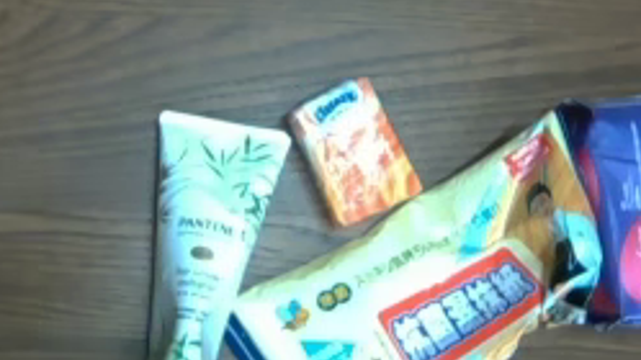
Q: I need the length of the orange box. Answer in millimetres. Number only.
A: 73
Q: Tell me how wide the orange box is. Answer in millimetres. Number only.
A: 52
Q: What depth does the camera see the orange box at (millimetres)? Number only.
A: 483
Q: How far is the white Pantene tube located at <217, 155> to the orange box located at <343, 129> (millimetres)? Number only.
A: 74
